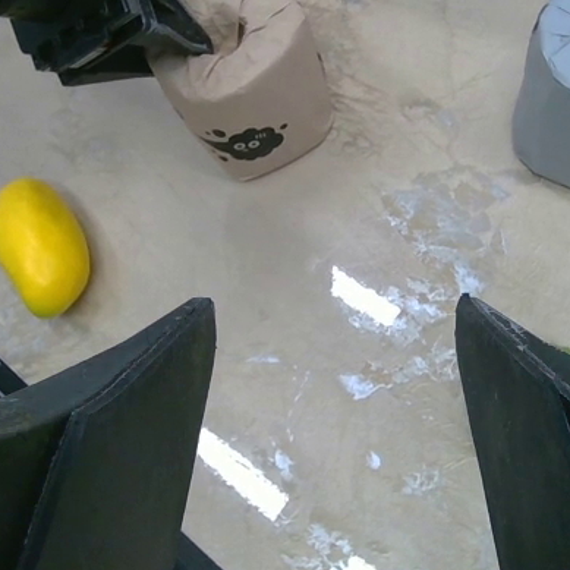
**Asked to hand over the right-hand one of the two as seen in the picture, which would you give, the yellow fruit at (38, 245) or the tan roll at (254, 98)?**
the tan roll

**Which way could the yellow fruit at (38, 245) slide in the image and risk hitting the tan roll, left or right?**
right

